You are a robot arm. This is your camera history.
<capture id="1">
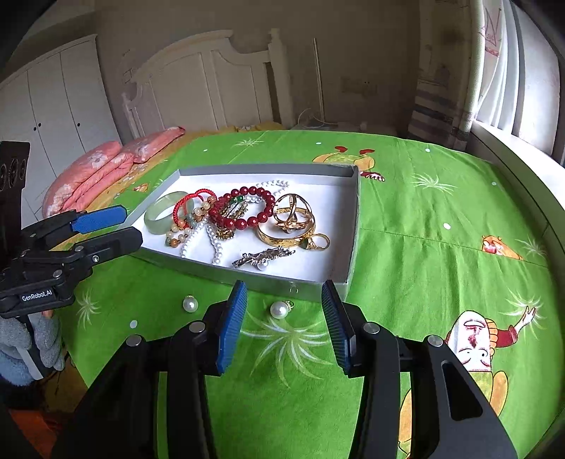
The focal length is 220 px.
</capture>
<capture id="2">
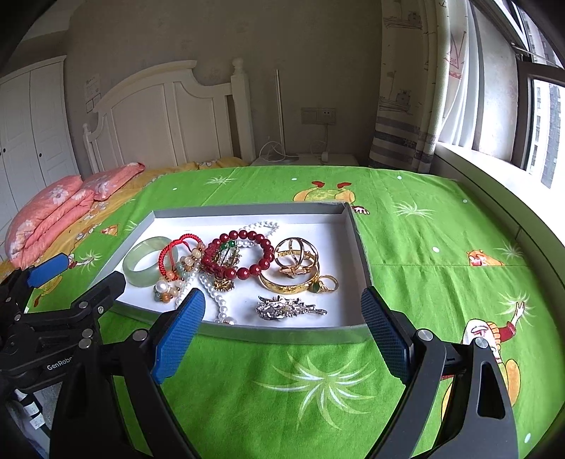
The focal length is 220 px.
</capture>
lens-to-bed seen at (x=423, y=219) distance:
279 millimeters
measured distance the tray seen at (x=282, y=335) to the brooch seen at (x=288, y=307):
32 millimeters
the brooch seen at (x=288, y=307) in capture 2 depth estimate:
174 millimeters
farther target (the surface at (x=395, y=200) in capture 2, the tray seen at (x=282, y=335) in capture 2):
the surface at (x=395, y=200) in capture 2
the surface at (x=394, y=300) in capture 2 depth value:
176 millimeters
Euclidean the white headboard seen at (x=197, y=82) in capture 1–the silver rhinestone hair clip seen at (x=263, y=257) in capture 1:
1383 millimeters
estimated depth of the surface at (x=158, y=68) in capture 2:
825 millimeters
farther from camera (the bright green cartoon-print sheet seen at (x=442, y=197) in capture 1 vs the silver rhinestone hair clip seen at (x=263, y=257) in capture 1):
the bright green cartoon-print sheet
